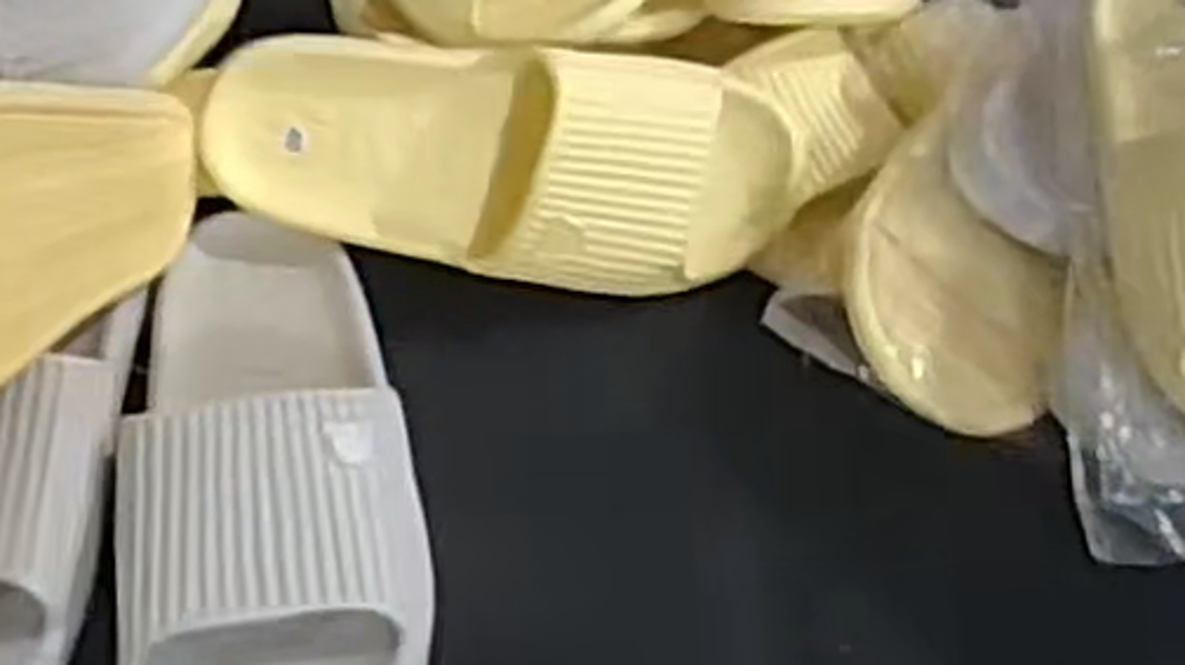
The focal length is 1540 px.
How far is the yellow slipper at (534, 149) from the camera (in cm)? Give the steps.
Edges: (197, 126), (797, 193)
True span across the view ≈ 26.4 cm
Apparent span = √((797 - 197)² + (193 - 126)²) = 604 px
Depth = focal length × true span / apparent span = 1540 × 26.4 / 604 = 67.3 cm
